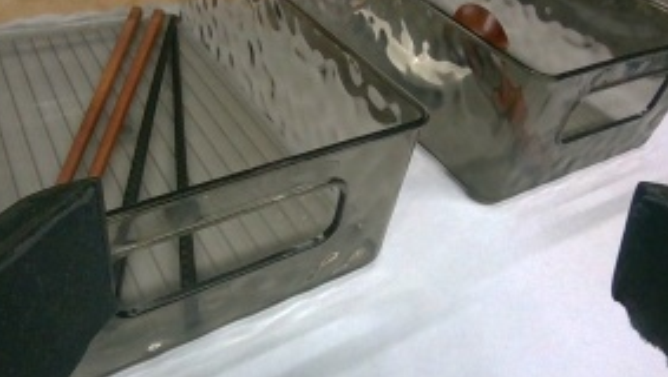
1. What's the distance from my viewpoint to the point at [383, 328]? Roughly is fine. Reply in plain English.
The range from the camera to the point at [383, 328] is 21 cm.
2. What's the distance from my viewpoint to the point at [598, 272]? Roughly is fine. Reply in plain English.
The range from the camera to the point at [598, 272] is 25 cm.
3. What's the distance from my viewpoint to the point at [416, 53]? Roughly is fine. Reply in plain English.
The range from the camera to the point at [416, 53] is 27 cm.
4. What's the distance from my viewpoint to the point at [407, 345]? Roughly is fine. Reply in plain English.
The range from the camera to the point at [407, 345] is 20 cm.
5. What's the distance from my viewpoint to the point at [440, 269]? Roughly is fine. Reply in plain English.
The range from the camera to the point at [440, 269] is 23 cm.
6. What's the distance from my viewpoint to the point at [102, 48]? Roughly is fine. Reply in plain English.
The range from the camera to the point at [102, 48] is 32 cm.
